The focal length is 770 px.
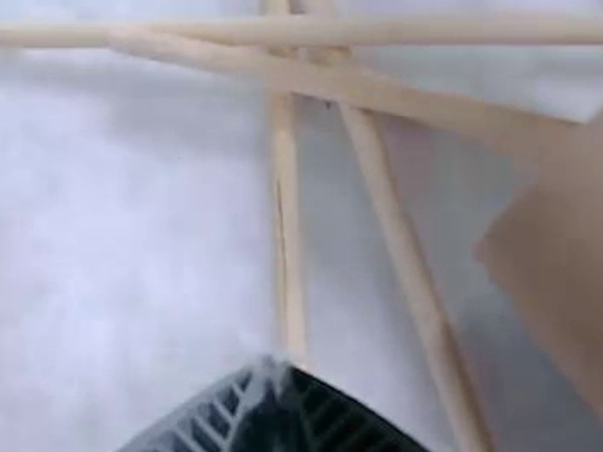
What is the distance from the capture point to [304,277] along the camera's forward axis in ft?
0.47

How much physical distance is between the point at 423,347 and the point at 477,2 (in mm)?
65

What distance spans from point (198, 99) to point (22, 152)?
1.42 inches

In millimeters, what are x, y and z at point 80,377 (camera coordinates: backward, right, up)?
(-146, -42, -29)

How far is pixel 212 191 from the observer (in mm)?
146

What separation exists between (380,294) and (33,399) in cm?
6.9

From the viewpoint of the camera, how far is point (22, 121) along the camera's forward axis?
152 mm

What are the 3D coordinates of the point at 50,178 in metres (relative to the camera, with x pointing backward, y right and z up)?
(-0.150, -0.049, 0.009)

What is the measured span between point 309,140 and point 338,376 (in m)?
0.04

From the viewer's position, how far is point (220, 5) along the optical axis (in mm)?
149

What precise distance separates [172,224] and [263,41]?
1.49 inches

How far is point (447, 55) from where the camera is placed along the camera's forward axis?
14.5 cm

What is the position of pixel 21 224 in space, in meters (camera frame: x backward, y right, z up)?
(-0.150, -0.054, 0.000)

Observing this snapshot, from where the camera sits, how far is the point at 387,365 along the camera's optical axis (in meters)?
0.14

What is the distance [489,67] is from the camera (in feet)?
0.47

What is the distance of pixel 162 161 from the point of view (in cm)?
14.8

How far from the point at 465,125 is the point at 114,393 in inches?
3.18

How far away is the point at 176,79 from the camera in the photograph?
14.9 cm
